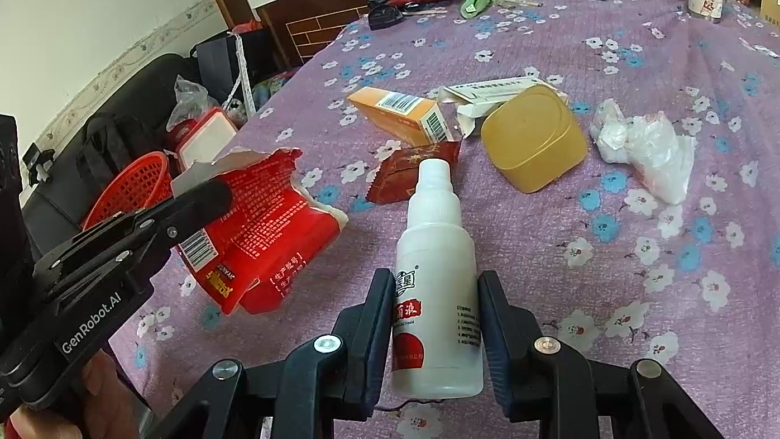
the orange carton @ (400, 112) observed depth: 266 millimetres
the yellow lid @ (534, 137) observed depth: 214 millimetres
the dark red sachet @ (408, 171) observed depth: 239 millimetres
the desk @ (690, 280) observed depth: 155 millimetres
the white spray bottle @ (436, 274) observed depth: 108 millimetres
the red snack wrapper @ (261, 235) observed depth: 157 millimetres
